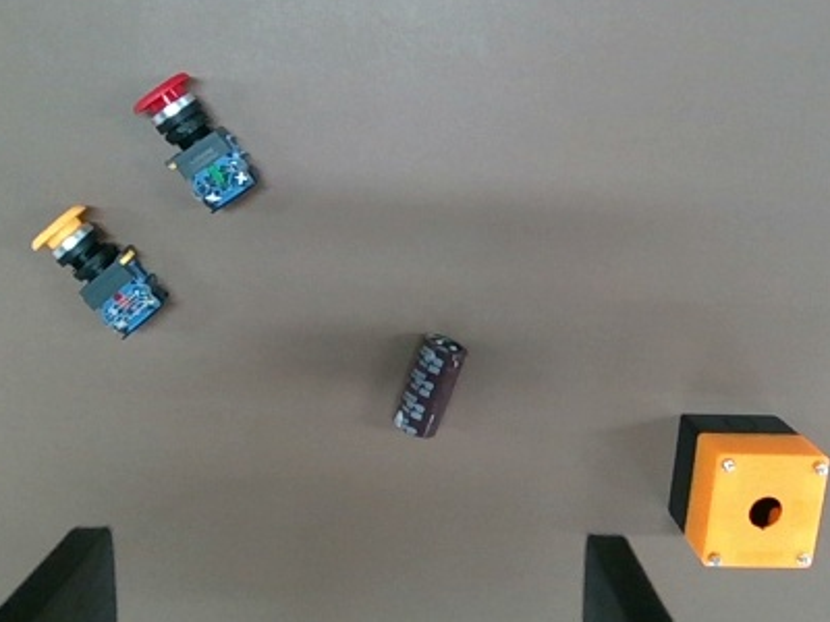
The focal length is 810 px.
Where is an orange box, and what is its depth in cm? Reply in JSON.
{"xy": [748, 492], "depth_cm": 49.6}
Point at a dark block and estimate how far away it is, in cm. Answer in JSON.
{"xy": [428, 384], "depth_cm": 51.0}
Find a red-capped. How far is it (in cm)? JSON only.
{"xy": [196, 139], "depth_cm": 47.5}
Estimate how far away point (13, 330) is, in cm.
51.5
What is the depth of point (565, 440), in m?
0.549
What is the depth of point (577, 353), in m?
0.535
